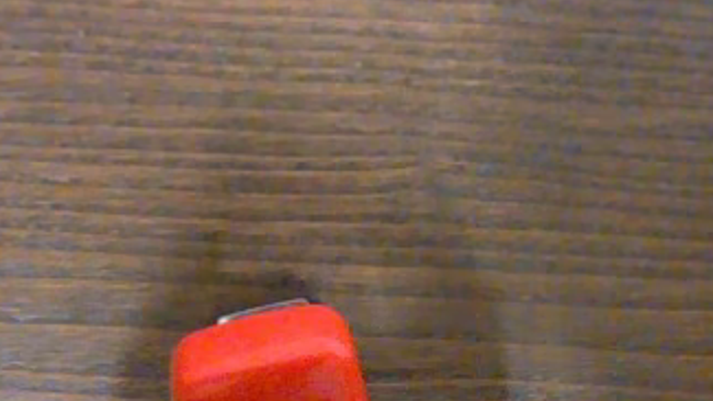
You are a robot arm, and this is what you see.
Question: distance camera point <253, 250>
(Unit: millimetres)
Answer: 113 mm

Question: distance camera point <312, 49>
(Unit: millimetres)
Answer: 115 mm

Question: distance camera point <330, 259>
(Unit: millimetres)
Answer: 114 mm

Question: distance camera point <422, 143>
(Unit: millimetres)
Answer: 117 mm

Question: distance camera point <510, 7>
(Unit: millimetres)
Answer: 119 mm

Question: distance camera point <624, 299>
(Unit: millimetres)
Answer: 119 mm

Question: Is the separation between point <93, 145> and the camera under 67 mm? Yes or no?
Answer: No

